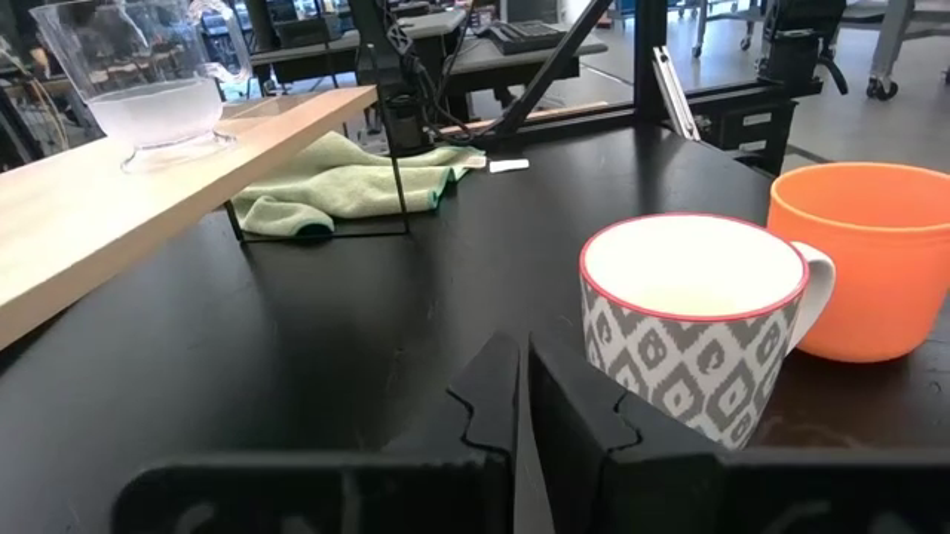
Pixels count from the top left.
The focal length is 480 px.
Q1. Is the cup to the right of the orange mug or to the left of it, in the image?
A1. Left.

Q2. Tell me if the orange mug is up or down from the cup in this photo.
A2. Up.

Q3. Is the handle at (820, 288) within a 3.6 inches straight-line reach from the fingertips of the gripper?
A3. No.

